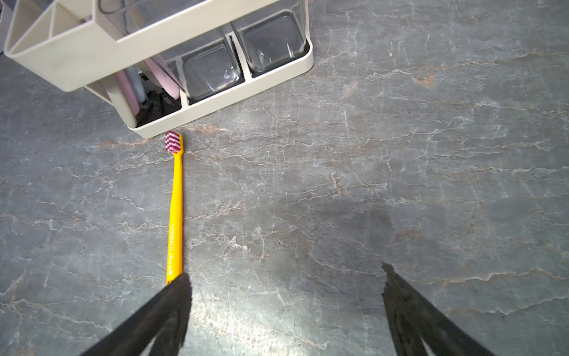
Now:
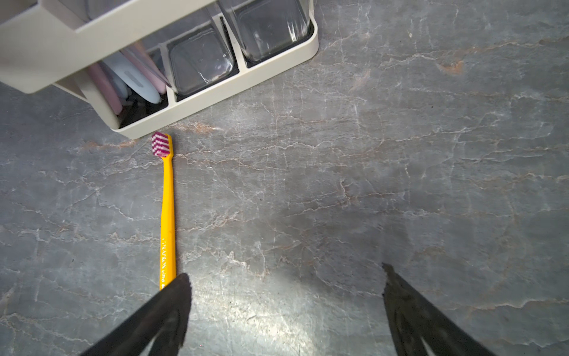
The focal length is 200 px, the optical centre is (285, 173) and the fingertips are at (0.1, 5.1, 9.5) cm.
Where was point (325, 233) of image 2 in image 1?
[318, 219]
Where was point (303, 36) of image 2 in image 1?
[300, 53]
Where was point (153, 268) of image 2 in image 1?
[160, 253]
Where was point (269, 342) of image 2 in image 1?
[267, 318]
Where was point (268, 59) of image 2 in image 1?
[270, 71]
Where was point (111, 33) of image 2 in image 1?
[143, 44]
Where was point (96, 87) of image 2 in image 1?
[120, 91]
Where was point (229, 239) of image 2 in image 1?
[232, 226]
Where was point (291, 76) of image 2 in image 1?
[290, 86]
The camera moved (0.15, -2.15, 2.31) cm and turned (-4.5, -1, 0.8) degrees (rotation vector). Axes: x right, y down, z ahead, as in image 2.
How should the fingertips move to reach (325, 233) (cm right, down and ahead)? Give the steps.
Same point in image 1: (318, 219)
Lens distortion: small
Corrected for the turn = (318, 219) rotated by (4.5, 1, -0.8) degrees = (322, 202)
Shift in y = 202 − 233 = -31 px
Pixels from centre = 202 − 173 = 29 px
Depth = (focal length × move down − pixels from centre × move ahead) / shift = (200 × (-2.15) − 29 × 2.31) / (-31) = (-430 − 66.99) / (-31) = -496.99 / (-31) = 16.0 cm
Right of the camera ≈ 3.2 cm
Down from the camera ≈ 4.5 cm
Offset = (right, down, depth) − fingertips = (3.2, 4.5, 16.0) − (0.1, 5.1, 9.5) = (3.1, -0.6, 6.5) cm
Would closing now pinch that exact spot? no
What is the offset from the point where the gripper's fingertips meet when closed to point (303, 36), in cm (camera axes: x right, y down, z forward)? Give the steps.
Same point in image 1: (300, 53)
Lens distortion: small
Corrected for the turn = (300, 53) rotated by (4.5, 1, -0.8) degrees = (303, 30)
Shift in y = 30 − 36 = -6 px, too small to triangulate
Depth ≈ 18.7 cm
Right of the camera ≈ 1.7 cm
Down from the camera ≈ -11.9 cm
Offset = (right, down, depth) − fingertips = (1.7, -11.9, 18.7) − (0.1, 5.1, 9.5) = (1.6, -17.0, 9.2) cm
Would closing now pinch that exact spot? no
